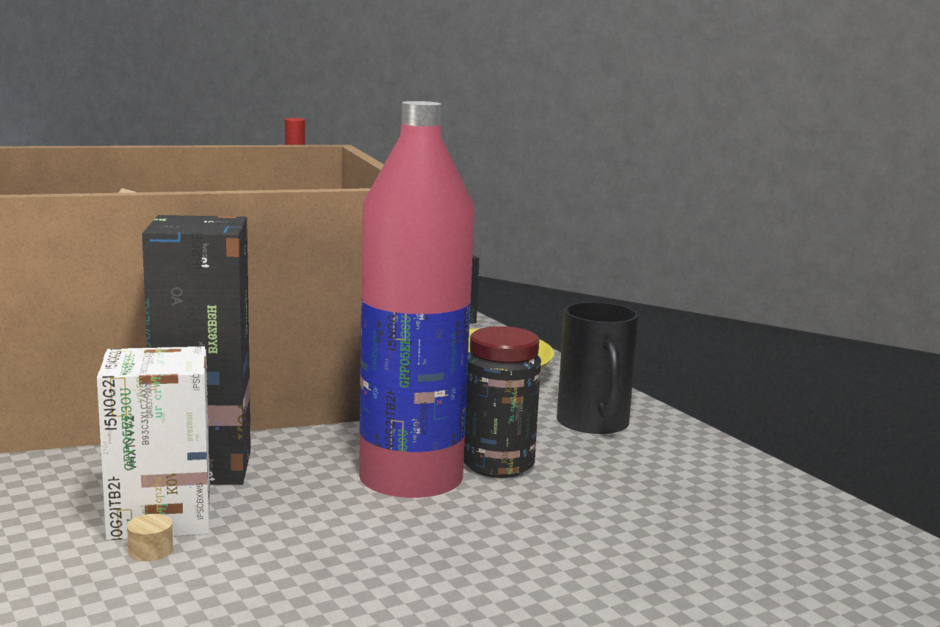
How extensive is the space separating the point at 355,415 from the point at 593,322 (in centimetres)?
24.0

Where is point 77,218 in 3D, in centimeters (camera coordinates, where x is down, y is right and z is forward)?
(-7.8, -32.3, 90.1)

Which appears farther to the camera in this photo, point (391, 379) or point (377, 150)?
point (377, 150)

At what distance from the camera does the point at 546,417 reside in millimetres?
1068

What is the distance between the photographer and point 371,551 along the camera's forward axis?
798mm

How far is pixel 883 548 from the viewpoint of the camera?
0.834m

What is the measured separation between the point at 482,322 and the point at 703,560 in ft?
2.003

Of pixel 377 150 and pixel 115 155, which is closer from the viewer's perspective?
pixel 115 155

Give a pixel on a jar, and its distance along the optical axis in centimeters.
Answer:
[501, 401], 90.3 centimeters

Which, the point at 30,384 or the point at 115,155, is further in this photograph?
the point at 115,155

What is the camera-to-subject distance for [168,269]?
0.839m

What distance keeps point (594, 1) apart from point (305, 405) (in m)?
3.263

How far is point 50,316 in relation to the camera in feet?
3.003

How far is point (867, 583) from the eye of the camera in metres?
0.782

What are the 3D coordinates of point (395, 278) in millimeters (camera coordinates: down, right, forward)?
(-27, -57, 837)

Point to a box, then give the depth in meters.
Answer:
(208, 316), 0.852 meters

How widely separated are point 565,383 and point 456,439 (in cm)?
18.1

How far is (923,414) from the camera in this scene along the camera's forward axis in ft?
10.259

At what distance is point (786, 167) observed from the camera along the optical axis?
3.791 m
